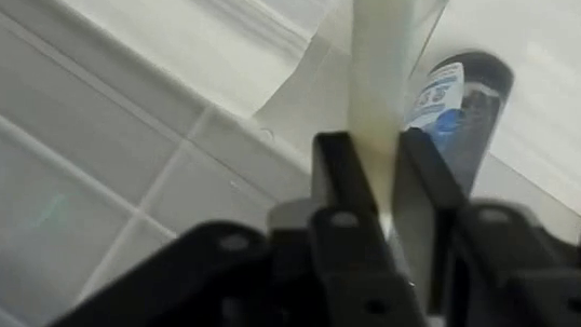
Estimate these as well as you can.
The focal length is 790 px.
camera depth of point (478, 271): 121 mm
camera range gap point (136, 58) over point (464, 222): 437 mm
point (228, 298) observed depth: 113 mm
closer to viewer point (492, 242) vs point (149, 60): point (492, 242)
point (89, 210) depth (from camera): 516 mm
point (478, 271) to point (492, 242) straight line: 6 mm
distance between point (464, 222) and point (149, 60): 466 mm
